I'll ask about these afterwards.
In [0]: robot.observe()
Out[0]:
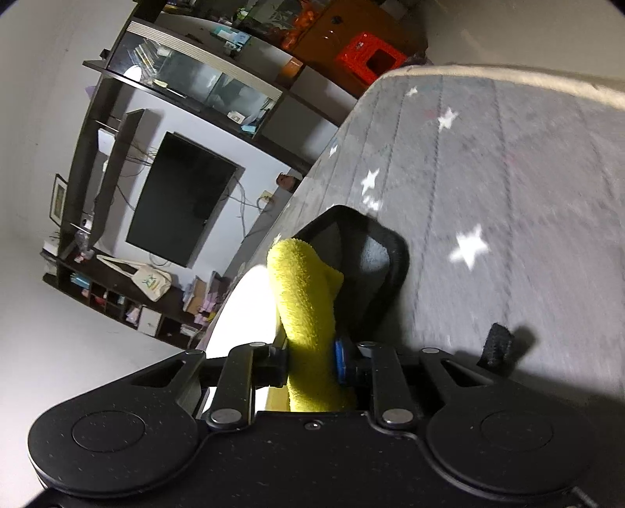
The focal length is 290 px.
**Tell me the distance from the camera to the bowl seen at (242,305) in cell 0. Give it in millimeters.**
Approximately 254 millimetres.

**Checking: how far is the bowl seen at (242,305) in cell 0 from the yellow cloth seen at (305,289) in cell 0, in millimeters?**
It's about 157 millimetres.

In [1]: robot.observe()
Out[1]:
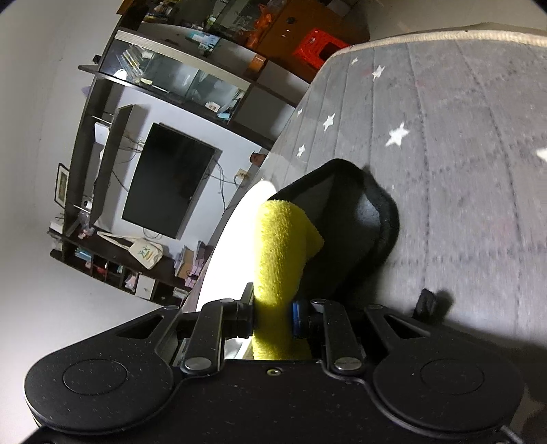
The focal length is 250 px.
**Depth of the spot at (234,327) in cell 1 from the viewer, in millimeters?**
I'd say 90 millimetres.

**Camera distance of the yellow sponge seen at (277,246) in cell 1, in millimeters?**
Close to 108 millimetres.

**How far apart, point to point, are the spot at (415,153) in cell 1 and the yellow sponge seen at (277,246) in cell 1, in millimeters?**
My estimate is 108 millimetres.

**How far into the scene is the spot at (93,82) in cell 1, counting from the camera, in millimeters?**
About 1244 millimetres.

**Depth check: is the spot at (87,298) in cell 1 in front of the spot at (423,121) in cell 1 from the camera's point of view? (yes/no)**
no

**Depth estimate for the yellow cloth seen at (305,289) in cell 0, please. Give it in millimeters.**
I'd say 112 millimetres.

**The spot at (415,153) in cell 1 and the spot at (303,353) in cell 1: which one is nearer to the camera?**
Should be the spot at (303,353) in cell 1.

